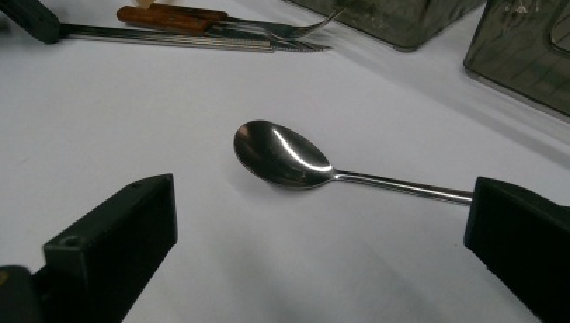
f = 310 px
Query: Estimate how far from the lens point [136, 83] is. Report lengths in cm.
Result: about 22.6cm
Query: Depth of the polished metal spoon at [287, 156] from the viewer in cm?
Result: about 14.8cm
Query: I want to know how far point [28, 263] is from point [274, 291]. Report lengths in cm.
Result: about 11.6cm
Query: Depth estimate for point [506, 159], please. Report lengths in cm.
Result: about 14.2cm
